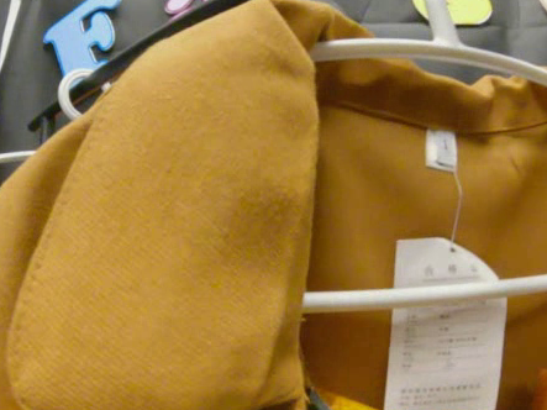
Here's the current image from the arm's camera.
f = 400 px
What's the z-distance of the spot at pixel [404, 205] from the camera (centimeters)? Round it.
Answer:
14 centimeters.
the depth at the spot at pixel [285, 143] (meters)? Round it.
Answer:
0.09 meters.
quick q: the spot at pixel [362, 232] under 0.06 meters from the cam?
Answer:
No.
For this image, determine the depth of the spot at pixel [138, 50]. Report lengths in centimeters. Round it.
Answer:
23 centimeters.
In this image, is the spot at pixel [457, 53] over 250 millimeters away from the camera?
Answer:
No.
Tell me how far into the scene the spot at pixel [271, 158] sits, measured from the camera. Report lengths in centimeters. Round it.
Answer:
9 centimeters.
